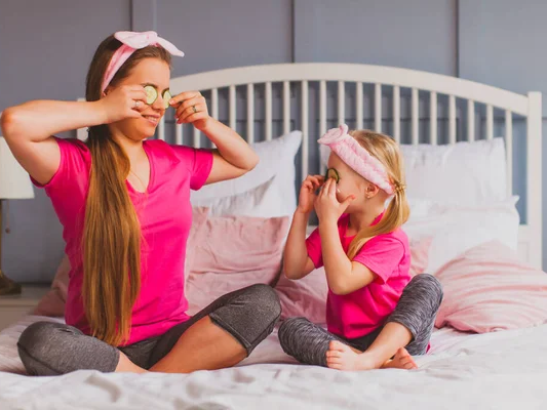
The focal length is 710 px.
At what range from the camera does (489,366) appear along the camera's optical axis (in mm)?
1241

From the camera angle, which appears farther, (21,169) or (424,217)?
(21,169)

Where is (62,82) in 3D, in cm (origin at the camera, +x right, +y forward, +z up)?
(-85, 286, 49)

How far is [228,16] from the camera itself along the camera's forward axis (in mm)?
2823

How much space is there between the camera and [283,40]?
2.82m

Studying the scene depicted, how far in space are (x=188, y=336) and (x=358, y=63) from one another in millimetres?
1676

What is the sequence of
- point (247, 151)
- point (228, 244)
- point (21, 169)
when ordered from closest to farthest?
point (247, 151)
point (228, 244)
point (21, 169)

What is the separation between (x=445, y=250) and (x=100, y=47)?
116 cm

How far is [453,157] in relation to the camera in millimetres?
2501

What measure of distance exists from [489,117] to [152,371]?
1.74 m

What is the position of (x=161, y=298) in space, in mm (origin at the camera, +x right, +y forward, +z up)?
(-239, 1524, -201)

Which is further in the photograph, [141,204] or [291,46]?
[291,46]

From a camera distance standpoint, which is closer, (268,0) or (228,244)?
(228,244)

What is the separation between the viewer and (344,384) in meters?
1.13

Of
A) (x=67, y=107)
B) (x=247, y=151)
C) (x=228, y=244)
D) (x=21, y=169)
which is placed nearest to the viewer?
(x=67, y=107)

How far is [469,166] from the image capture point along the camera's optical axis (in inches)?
97.4

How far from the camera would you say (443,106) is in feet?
9.08

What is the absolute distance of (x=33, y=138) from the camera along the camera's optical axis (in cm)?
131

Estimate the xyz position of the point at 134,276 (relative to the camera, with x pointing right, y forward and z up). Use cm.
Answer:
(-28, 144, -14)

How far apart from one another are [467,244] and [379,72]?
844mm

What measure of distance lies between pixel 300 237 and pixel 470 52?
1477 mm

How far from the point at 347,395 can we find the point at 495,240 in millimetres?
1210

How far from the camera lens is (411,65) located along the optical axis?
279 centimetres
